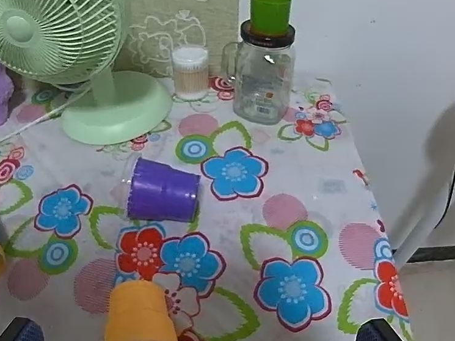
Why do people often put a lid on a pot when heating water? A lid keeps the heat in, so the water boils sooner.
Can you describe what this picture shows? A table with a flowery cloth holds a small fan, a clear container of thin sticks, a glass jar with something green on top, and some colourful cups or similar objects.
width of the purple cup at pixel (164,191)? 7.5cm
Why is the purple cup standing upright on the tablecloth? The purple cup isn't upright; it is lying on its side.
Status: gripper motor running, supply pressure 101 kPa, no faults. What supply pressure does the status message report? The reported supply pressure is 101 kPa.
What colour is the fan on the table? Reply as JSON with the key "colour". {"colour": "light green"}
